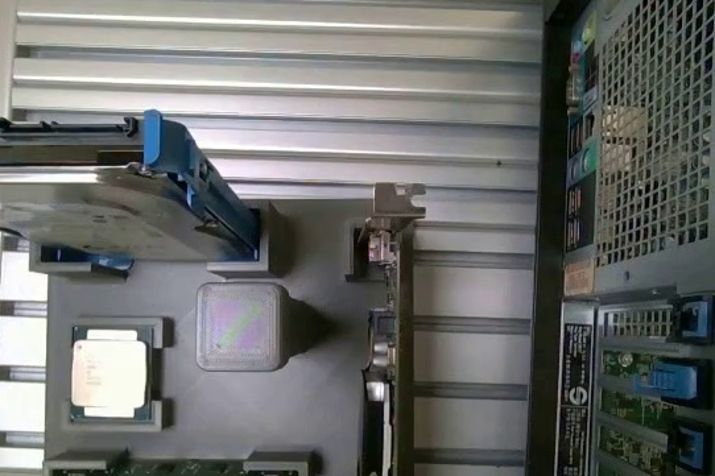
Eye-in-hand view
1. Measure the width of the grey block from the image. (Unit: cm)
3.0 centimetres.
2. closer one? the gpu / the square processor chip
The gpu.
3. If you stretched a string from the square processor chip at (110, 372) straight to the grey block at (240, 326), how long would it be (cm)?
16.5 centimetres.
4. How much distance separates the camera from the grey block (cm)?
16.7 centimetres.
